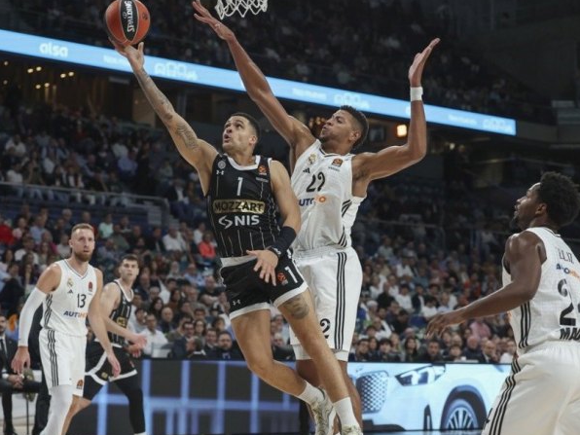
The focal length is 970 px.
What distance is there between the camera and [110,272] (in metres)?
15.6

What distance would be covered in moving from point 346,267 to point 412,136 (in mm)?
967

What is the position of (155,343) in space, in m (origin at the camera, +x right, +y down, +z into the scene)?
(-1.84, 1.72, 13.22)

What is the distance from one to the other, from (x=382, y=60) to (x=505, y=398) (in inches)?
808

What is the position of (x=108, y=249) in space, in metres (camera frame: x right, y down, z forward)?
(-2.99, 0.53, 15.91)

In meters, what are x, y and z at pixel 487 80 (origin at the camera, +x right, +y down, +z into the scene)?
(5.59, -3.89, 27.44)

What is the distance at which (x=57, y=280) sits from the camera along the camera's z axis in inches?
329

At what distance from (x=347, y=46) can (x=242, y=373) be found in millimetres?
13746

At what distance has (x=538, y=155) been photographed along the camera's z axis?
2934 cm

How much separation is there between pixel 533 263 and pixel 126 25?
3.27m

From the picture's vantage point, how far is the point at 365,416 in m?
13.4

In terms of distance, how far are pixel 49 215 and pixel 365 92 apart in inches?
315

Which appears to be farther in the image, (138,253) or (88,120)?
(88,120)

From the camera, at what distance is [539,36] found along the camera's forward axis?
30.2 meters

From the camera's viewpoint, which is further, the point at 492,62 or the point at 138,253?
the point at 492,62

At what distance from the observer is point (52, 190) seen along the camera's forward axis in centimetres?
1761

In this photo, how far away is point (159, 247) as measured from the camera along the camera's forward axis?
17382 mm

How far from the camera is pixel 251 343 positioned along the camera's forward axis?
5.97 meters

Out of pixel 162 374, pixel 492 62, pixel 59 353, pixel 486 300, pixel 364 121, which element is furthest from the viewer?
pixel 492 62

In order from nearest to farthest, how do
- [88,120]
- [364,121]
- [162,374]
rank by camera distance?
[364,121], [162,374], [88,120]

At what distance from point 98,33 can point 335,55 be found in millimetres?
7620

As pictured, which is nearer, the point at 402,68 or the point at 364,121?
the point at 364,121

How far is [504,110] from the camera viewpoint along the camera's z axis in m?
24.9
